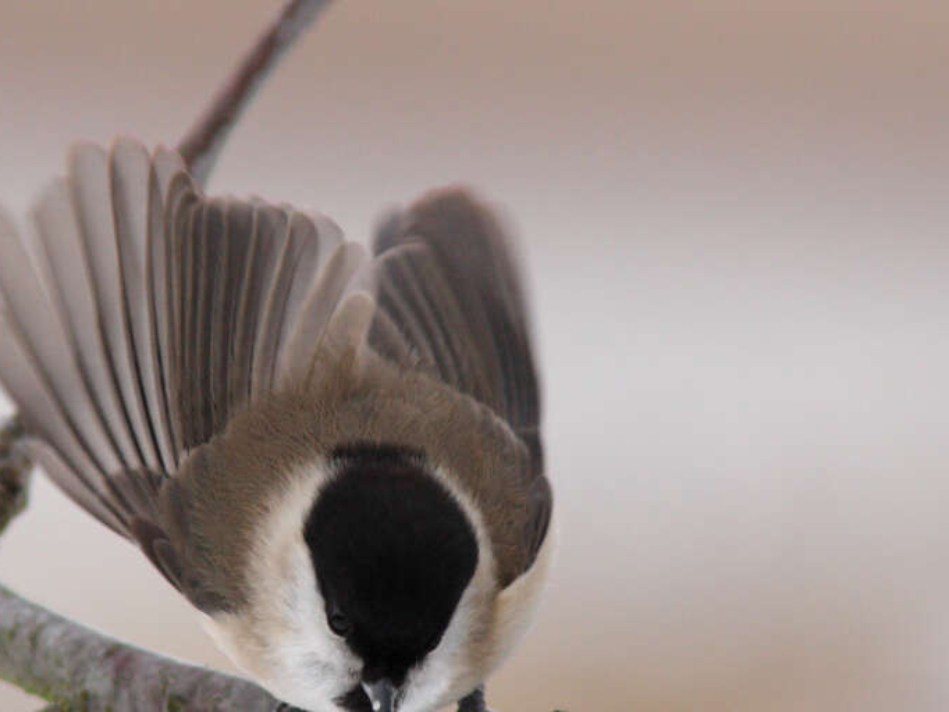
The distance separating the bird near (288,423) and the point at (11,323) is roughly 2.8 centimeters.
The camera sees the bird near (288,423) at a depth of 21.8 centimeters.
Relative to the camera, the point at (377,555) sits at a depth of 19.8 centimeters.
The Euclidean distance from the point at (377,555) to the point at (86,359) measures 3.6 centimeters.
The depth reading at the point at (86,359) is 21.2 centimeters.
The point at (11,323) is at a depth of 20.9 centimeters.
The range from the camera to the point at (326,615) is 20.3 centimeters.
